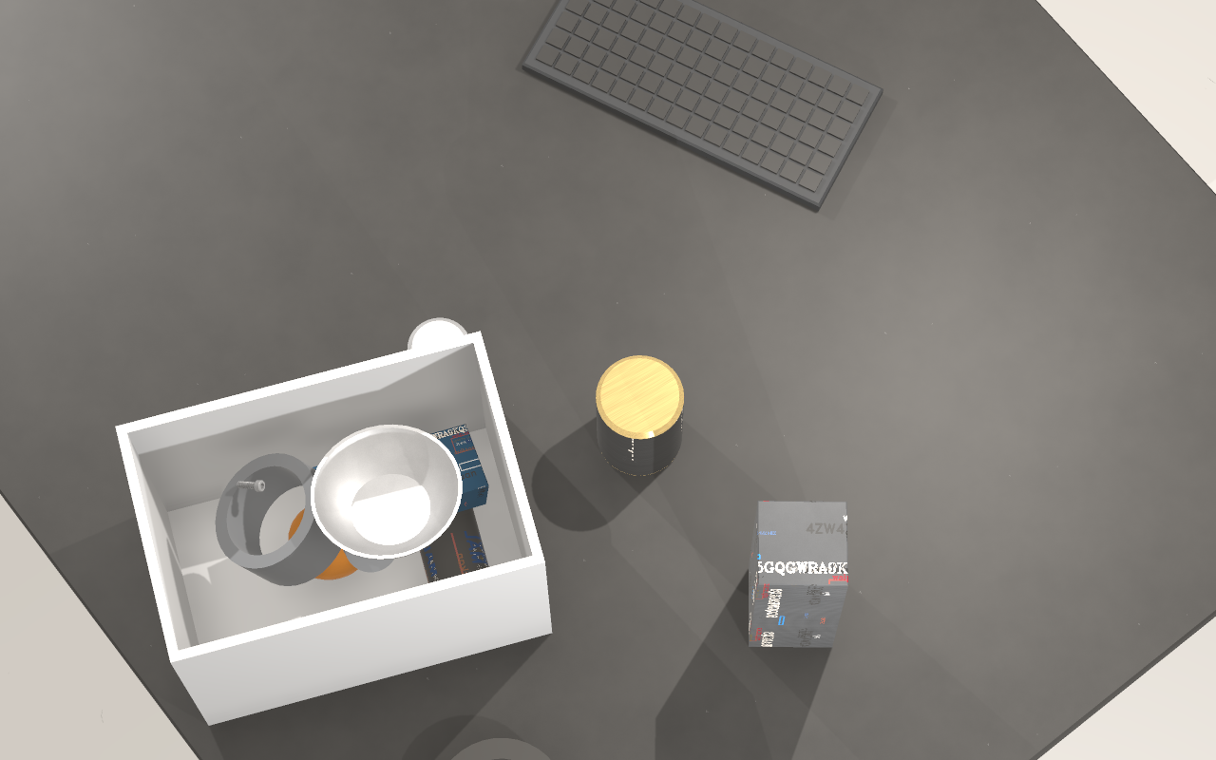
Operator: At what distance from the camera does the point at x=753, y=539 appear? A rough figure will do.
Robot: Around 8 feet.
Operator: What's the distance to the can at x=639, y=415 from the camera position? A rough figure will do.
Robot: Roughly 8 feet from the viewpoint.
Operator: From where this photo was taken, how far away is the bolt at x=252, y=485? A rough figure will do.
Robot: Maybe 8 feet.
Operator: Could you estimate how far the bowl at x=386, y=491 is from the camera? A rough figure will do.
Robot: Somewhere near 8 feet.
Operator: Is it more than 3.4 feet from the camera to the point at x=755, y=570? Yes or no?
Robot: Yes.
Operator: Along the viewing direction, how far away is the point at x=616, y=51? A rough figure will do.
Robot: The point at x=616, y=51 sits about 9 feet away.
